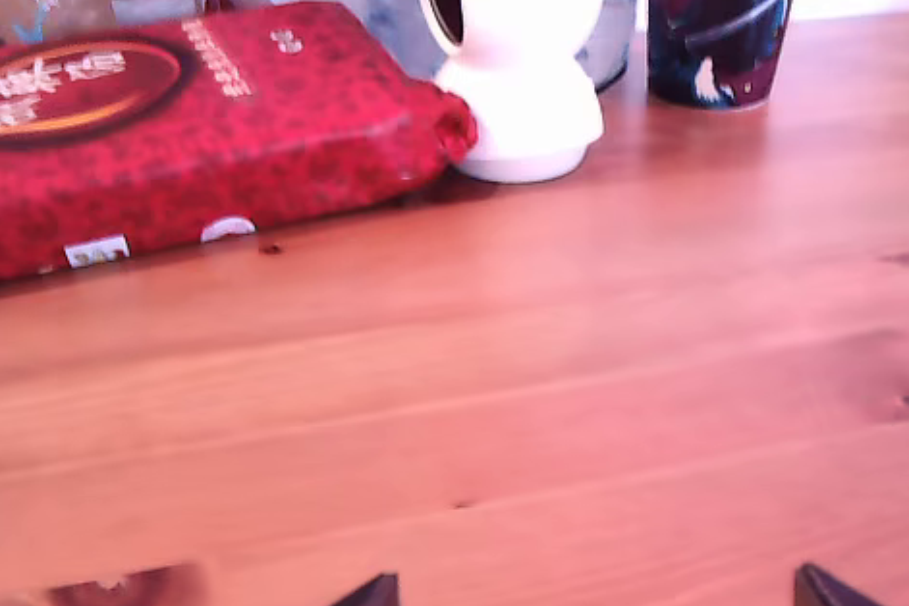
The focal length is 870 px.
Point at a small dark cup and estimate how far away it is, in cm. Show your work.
Position in the image: (720, 0)
Opposite edges: (649, 20), (788, 20)
Size in pixels = 788 - 649 = 139 px
Real size ≈ 7.2 cm
Distance = focal length × real size / size in pixels = 870 × 7.2 / 139 = 45.1 cm
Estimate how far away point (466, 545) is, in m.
0.228
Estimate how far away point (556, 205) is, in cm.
38.9
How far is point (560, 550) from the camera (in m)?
0.226
